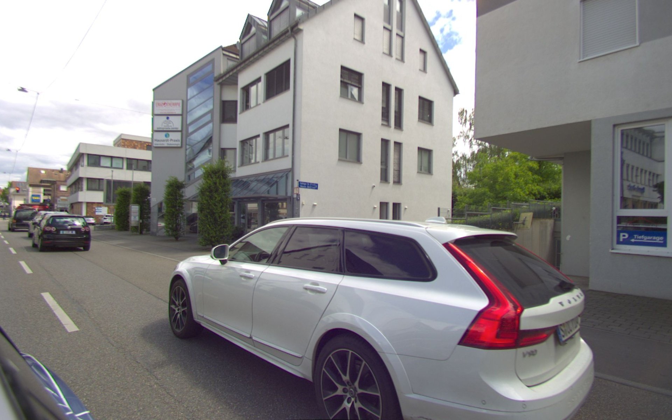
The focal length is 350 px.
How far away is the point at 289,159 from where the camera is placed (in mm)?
17113

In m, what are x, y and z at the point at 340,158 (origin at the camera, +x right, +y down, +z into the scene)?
(0.48, -2.56, 18.17)

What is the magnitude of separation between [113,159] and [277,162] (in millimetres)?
50345

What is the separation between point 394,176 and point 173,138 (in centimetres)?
1513

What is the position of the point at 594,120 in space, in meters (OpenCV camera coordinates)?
(5.82, -1.89, 7.69)

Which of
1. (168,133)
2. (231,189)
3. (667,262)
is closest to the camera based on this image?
(667,262)

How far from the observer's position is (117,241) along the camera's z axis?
21.3 metres

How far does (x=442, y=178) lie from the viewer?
78.7ft

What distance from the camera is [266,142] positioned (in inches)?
766

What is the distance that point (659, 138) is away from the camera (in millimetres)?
6928

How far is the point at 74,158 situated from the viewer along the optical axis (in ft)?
209

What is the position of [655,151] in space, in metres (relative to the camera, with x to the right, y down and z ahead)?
(6.48, -1.12, 6.97)

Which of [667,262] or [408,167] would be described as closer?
[667,262]

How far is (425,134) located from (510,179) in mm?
11188

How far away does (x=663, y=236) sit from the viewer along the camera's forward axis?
22.4 feet

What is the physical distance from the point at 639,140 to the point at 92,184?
64.2 meters

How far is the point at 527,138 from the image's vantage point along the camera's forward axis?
963 centimetres

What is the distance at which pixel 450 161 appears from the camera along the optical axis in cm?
2463

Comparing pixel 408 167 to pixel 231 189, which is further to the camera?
pixel 408 167

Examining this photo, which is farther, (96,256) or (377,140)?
(377,140)

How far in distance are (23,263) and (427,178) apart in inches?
795

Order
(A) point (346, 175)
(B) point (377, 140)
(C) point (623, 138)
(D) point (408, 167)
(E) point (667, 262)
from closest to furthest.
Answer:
1. (E) point (667, 262)
2. (C) point (623, 138)
3. (A) point (346, 175)
4. (B) point (377, 140)
5. (D) point (408, 167)

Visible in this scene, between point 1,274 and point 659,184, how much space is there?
1489 centimetres
